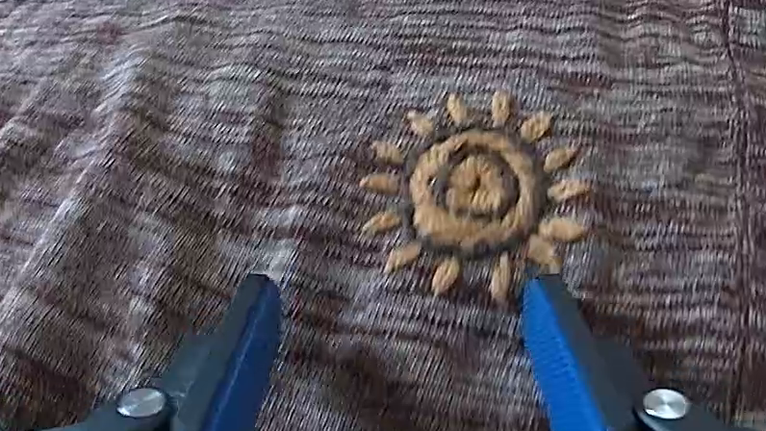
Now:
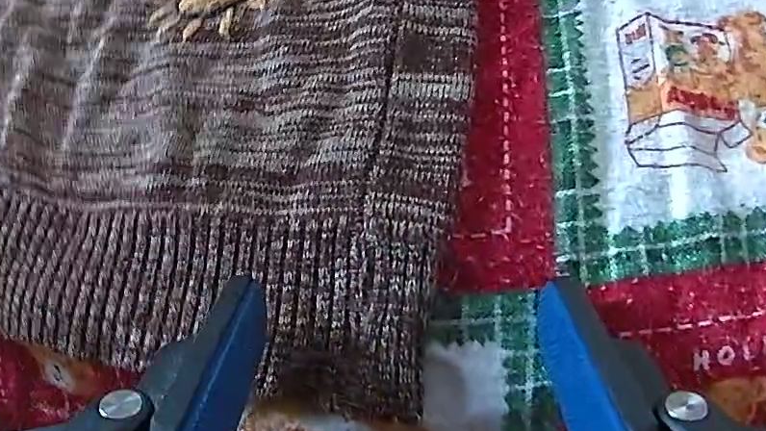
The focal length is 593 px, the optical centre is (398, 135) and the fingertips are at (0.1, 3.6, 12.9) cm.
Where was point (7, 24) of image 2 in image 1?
[112, 157]
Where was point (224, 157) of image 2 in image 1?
out of view
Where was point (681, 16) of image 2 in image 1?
out of view
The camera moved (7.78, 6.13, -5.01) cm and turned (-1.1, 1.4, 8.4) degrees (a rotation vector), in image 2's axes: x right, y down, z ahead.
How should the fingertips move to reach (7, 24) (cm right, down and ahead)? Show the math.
In image 1: (112, 157)
Lens distortion: too large to triangulate
Depth ≈ 20.1 cm
Right of the camera ≈ -16.0 cm
Down from the camera ≈ -4.5 cm
From the fingertips = (right, down, depth) − fingertips = (-16.0, -4.5, 20.1) − (0.1, 3.6, 12.9) = (-16.1, -8.1, 7.2) cm
Would closing now pinch that exact spot? no
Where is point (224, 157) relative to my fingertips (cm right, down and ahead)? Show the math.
In image 1: out of view, so can't triangulate
Depth ≈ 15.0 cm
Right of the camera = (x − centre x) × depth / focal length = (224 − 398) × 15.0 / 593 = -4.4 cm
Down from the camera = (y − centre y) × depth / focal length = (157 − 135) × 15.0 / 593 = 0.6 cm
From the fingertips = (right, down, depth) − fingertips = (-4.4, 0.6, 15.0) − (0.1, 3.6, 12.9) = (-4.5, -3.0, 2.1) cm
Would closing now pinch that exact spot? no
